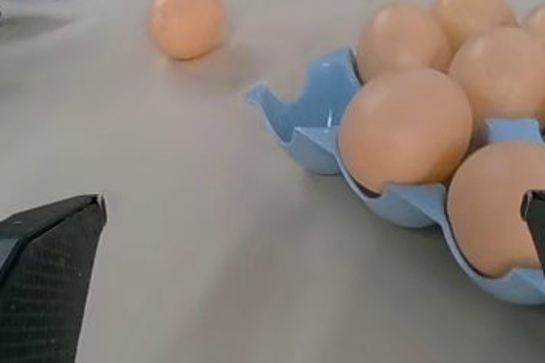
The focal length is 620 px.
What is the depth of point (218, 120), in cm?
29.0
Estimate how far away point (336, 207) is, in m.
0.234
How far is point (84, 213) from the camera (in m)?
0.092
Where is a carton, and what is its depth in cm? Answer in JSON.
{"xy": [305, 109], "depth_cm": 25.9}
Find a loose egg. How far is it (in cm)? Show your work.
Location: (185, 19)
Endpoints: (148, 20), (224, 20)
Span in the image = 224 - 148 = 76 px
Real span ≈ 4.2 cm
Distance = focal length * real span / span in the image = 620 * 4.2 / 76 = 34.3 cm
